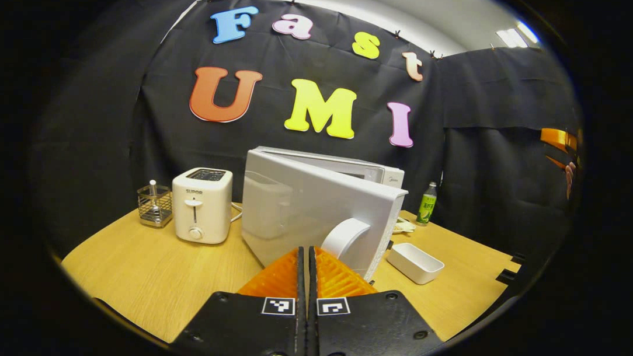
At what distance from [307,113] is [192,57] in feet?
2.04

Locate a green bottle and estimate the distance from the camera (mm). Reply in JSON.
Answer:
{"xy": [425, 207], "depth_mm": 642}

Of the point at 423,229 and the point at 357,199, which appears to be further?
the point at 423,229

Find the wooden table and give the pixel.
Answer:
[160,273]

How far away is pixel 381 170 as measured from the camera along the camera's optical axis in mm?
444

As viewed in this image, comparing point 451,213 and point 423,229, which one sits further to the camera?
point 451,213

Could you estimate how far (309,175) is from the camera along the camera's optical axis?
19.6 cm

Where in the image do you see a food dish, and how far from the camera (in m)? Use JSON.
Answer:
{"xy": [404, 226], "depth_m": 0.613}

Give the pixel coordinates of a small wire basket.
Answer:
(153, 206)

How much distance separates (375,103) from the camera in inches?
33.60

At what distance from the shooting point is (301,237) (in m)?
0.20

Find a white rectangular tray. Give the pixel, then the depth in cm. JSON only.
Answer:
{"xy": [414, 262], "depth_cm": 30.7}

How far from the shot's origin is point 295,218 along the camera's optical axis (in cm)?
20.9

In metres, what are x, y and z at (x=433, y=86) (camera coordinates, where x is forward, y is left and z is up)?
(0.927, -0.795, 0.677)

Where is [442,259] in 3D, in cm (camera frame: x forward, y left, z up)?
(38.2, -34.7, -26.2)

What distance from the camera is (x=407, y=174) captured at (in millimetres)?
953

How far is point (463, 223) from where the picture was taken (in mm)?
907

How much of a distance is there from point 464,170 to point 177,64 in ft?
5.64

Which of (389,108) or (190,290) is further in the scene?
(389,108)

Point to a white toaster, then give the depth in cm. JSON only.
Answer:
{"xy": [202, 205], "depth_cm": 30.7}

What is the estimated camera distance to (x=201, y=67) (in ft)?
1.78

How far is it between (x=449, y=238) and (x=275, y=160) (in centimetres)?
68.7

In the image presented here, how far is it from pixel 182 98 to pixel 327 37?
2.571ft
